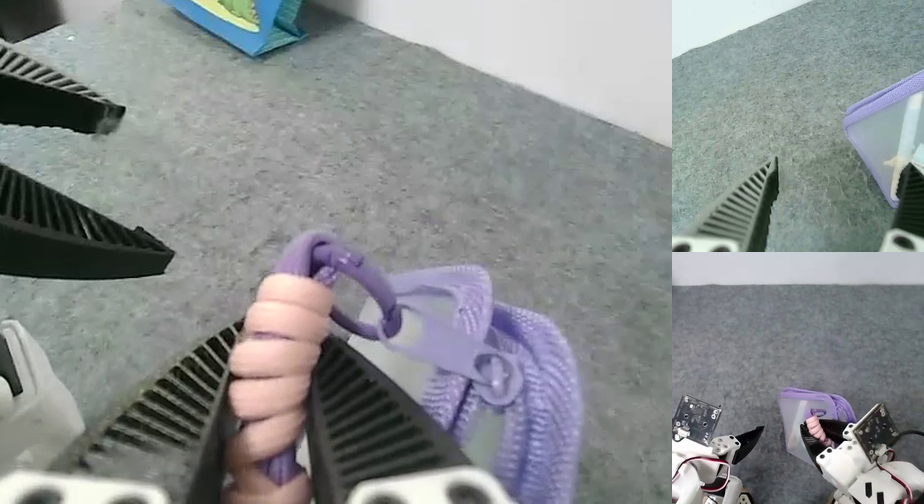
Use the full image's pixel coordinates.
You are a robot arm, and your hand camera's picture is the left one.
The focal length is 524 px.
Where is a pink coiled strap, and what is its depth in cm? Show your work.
Position in the image: (274, 358)
Edges: (231, 386), (307, 394)
Apparent size = √((307 − 231)² + (394 − 386)²) = 76 px
True size ≈ 1.5 cm
Distance from the camera = focal length × true size ÷ apparent size = 524 × 1.5 ÷ 76 = 10.3 cm
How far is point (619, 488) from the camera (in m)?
0.297
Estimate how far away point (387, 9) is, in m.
0.625
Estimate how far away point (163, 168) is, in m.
0.463
